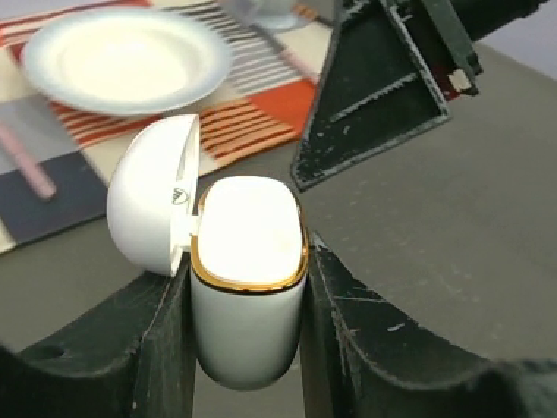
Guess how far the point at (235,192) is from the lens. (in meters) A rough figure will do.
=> It's about 0.12 m away.
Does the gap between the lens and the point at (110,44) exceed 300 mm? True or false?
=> true
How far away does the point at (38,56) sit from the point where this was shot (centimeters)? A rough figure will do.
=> Roughly 54 cm.
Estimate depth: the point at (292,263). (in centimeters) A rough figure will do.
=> That's 11 cm.
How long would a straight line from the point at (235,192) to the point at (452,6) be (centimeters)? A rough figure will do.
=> It comes to 18 cm.
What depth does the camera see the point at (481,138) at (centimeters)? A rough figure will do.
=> Its depth is about 62 cm.
